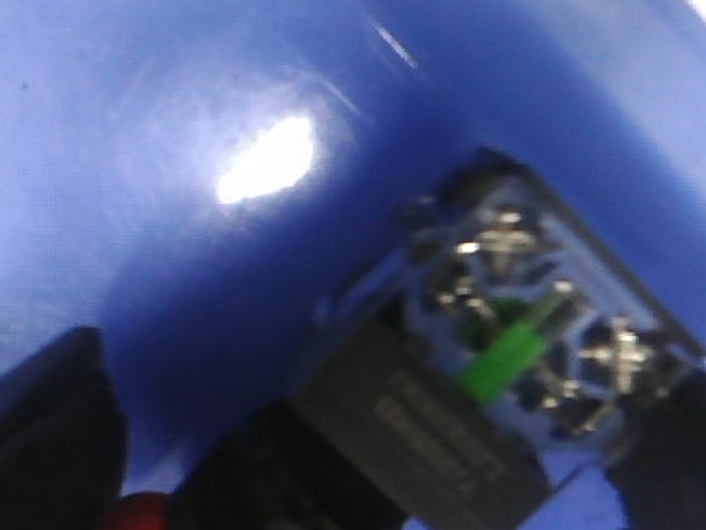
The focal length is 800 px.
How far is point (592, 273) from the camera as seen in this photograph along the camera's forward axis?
0.09 meters

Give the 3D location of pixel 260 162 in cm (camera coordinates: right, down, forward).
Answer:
(-1.4, -1.5, 11.8)

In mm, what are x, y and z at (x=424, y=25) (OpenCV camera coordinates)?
(10, -33, 108)

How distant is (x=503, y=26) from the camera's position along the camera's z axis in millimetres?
101

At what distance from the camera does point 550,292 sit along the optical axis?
9.1 cm

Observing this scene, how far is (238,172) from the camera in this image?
119 millimetres

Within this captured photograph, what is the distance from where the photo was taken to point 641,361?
9.3 cm

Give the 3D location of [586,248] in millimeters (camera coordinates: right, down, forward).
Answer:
(26, -2, 90)

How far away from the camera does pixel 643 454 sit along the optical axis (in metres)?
0.10

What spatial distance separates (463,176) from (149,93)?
4.9cm

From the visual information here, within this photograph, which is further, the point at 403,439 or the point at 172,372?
the point at 172,372

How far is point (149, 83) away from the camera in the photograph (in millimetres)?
116

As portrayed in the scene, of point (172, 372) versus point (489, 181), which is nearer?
point (489, 181)

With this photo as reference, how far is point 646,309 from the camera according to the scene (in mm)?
92

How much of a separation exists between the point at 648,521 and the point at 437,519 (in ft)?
0.09

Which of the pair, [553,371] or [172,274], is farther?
[172,274]

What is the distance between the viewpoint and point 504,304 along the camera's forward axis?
92mm

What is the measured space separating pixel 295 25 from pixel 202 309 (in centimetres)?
4.5

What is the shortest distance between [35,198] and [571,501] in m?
0.10

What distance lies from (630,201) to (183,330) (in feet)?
0.23
